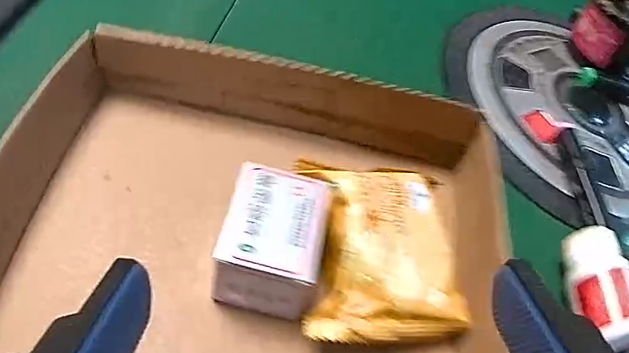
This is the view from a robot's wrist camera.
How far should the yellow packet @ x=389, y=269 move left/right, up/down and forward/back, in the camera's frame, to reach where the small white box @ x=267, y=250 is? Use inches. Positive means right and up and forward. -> [-1.7, +0.4, -0.6]
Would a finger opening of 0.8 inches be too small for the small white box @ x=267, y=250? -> Yep
